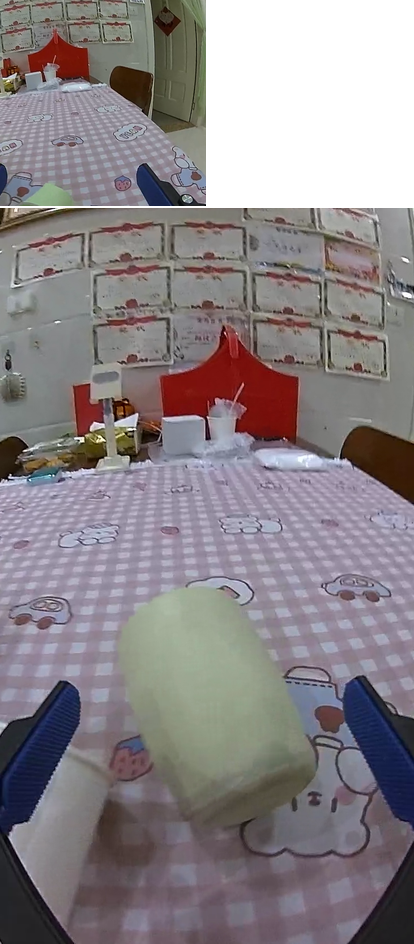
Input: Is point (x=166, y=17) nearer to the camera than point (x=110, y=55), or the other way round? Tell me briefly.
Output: Point (x=110, y=55), by the look of it.
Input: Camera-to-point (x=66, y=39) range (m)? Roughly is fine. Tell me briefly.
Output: Approximately 1.2 m.
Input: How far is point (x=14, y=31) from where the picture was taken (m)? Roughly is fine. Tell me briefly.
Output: Roughly 1.1 m.
